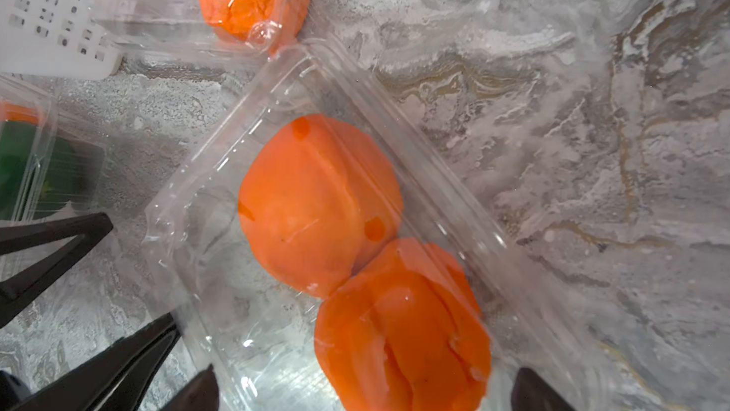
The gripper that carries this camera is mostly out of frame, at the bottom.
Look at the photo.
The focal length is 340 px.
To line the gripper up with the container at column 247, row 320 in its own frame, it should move 74 millimetres to the left and 78 millimetres down.
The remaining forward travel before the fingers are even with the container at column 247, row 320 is 100 millimetres.
